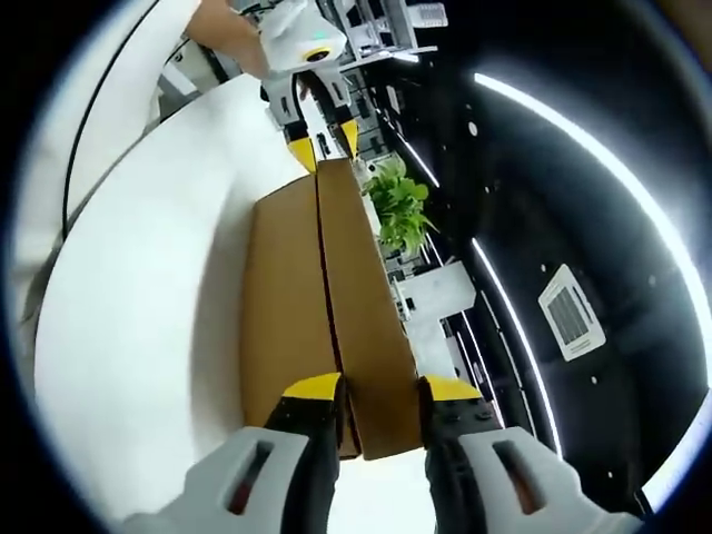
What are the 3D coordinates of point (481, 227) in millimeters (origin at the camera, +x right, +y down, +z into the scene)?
(1954, -815, 3883)

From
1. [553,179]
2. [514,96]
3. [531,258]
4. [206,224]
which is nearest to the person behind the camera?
[206,224]

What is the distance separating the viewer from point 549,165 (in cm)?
172.1

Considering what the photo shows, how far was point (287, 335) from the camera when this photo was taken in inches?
6.01

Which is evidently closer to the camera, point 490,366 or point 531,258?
point 531,258

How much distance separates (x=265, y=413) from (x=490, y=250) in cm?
434.5

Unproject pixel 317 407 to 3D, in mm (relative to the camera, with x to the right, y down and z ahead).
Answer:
(-22, 53, 78)

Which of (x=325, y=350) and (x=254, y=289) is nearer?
(x=325, y=350)

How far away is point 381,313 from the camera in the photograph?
0.139 meters

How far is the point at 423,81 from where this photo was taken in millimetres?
3264

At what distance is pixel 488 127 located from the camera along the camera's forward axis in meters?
2.416

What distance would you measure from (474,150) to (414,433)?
3.870m

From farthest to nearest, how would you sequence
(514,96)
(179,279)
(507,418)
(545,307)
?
1. (507,418)
2. (545,307)
3. (514,96)
4. (179,279)

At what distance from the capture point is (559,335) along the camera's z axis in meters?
2.111

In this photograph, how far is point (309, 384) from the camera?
0.096 meters

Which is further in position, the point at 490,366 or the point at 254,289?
the point at 490,366

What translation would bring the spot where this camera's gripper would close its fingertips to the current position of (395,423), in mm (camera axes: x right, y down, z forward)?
(0, 23, -25)

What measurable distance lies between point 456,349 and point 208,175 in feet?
20.853

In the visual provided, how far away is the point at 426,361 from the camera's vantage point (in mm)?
1152

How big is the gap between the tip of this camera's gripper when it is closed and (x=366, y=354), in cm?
1.8

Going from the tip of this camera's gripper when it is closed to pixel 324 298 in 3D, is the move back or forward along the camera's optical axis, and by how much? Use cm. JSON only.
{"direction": "forward", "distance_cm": 3.0}

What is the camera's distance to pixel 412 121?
467.6 centimetres

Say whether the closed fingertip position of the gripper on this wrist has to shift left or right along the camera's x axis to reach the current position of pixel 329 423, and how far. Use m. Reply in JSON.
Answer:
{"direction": "left", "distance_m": 0.027}

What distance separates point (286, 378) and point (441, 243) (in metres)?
5.476

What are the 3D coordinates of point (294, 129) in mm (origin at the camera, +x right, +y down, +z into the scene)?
(-88, -159, 213)

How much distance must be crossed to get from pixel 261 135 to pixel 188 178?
260mm

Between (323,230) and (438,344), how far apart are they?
1.167m
